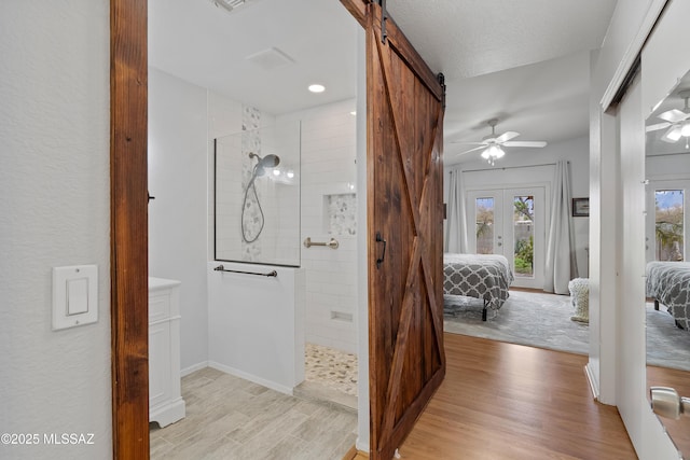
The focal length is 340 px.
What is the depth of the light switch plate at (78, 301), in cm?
60.0
